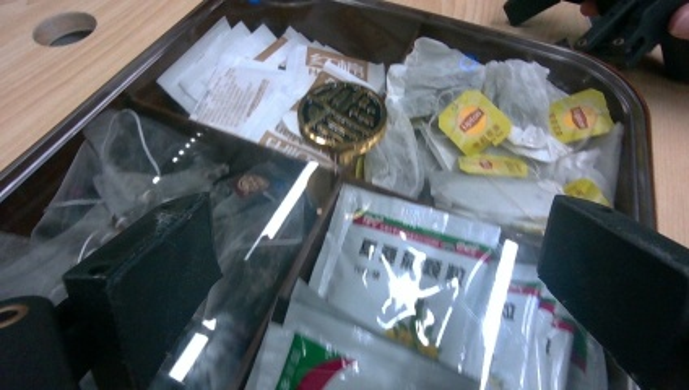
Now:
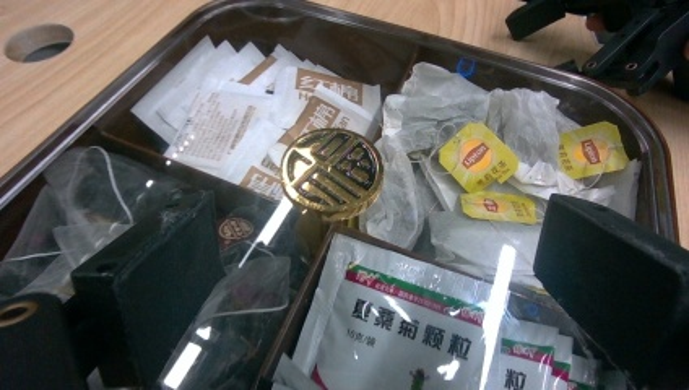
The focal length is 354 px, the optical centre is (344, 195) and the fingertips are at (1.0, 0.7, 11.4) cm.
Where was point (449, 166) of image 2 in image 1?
[447, 130]
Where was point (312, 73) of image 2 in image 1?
[321, 52]
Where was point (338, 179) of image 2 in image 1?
[346, 122]
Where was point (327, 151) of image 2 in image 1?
[337, 100]
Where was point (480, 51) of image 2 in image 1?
[478, 28]
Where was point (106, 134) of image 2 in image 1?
[136, 99]
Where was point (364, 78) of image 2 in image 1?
[369, 58]
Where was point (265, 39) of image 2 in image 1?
[278, 20]
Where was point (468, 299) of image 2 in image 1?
[463, 237]
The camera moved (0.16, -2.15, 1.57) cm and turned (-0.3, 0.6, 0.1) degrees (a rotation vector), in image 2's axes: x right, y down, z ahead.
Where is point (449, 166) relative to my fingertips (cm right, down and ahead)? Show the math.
Same point in image 1: (447, 130)
Lens distortion: small
Without the rotation = (447, 130) rotated by (0.3, -0.6, -0.1) degrees = (443, 128)
Disparity in y = 128 - 166 = -38 px
Pixels from centre = 128 - 195 = -67 px
Depth = (focal length × move down - pixels from centre × move ahead) / disparity = (354 × (-2.15) - (-67) × 1.57) / (-38) = (-761.1 - (-105.19)) / (-38) = -655.91 / (-38) = 17.3 cm
Right of the camera = (x - centre x) × depth / focal length = (449 - 344) × 17.3 / 354 = 5.1 cm
Down from the camera = (y - centre y) × depth / focal length = (166 - 195) × 17.3 / 354 = -1.4 cm
From the fingertips = (right, down, depth) - fingertips = (5.1, -1.4, 17.3) - (1.0, 0.7, 11.4) = (4.1, -2.1, 5.9) cm
Between the fingers? no
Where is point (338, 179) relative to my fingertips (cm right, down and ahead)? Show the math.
Same point in image 1: (346, 122)
Lens distortion: small
Without the rotation = (346, 122) rotated by (0.3, -0.6, -0.1) degrees = (342, 120)
Disparity in y = 120 - 179 = -59 px
Pixels from centre = 120 - 195 = -75 px
Depth = (focal length × move down - pixels from centre × move ahead) / disparity = (354 × (-2.15) - (-75) × 1.57) / (-59) = (-761.1 - (-117.75)) / (-59) = -643.35 / (-59) = 10.9 cm
Right of the camera = (x - centre x) × depth / focal length = (338 - 344) × 10.9 / 354 = -0.2 cm
Down from the camera = (y - centre y) × depth / focal length = (179 - 195) × 10.9 / 354 = -0.5 cm
From the fingertips = (right, down, depth) - fingertips = (-0.2, -0.5, 10.9) - (1.0, 0.7, 11.4) = (-1.2, -1.2, -0.5) cm
Between the fingers? maybe
